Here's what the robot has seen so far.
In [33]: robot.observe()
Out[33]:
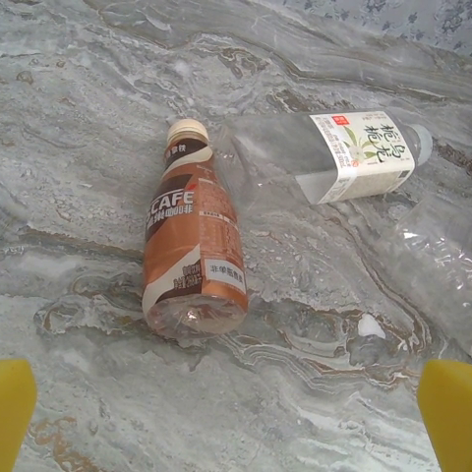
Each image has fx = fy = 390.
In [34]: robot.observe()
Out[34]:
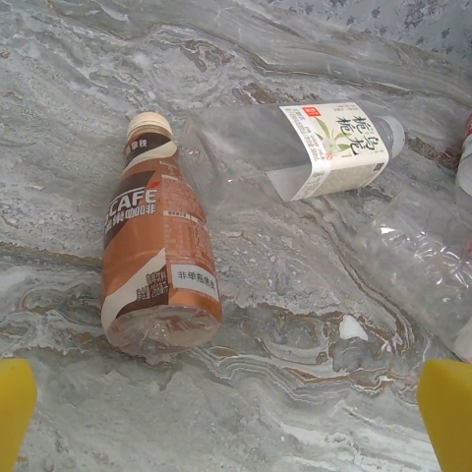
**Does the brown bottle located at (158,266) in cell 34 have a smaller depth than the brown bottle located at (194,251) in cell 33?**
Yes

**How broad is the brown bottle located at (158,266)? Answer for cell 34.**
2.2 inches

